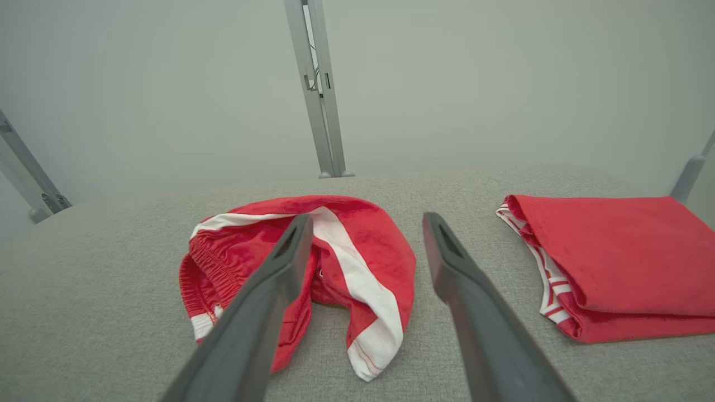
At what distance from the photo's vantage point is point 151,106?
74.5 cm

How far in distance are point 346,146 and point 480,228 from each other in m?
0.50

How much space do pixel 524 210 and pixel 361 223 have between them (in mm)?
177

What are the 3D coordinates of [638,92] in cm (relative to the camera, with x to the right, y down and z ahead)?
(66.3, -25.3, 61.8)

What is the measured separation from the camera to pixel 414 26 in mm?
597

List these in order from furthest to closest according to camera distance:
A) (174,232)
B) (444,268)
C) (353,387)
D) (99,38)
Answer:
(99,38) → (174,232) → (353,387) → (444,268)

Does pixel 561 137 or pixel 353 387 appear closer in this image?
pixel 353 387

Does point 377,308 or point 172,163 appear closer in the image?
point 377,308

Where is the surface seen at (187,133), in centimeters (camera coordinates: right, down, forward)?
(-48.2, -18.9, 77.9)

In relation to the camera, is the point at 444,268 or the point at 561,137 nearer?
the point at 444,268

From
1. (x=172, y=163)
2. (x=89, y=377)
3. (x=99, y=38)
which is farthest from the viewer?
(x=172, y=163)

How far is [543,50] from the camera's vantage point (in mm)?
597

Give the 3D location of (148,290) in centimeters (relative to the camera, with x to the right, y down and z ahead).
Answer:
(-22.8, 9.8, 29.5)

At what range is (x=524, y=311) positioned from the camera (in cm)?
23.5

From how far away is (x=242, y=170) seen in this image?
0.83m

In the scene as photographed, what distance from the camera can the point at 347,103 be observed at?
69.9 centimetres

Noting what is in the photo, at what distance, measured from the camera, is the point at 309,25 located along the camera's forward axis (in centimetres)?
61.7

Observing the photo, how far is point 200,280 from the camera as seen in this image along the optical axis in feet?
0.80

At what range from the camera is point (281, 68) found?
66.8cm

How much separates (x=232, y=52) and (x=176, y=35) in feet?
0.45

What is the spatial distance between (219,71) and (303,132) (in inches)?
9.82

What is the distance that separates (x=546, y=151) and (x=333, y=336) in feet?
2.45

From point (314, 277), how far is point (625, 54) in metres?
0.82
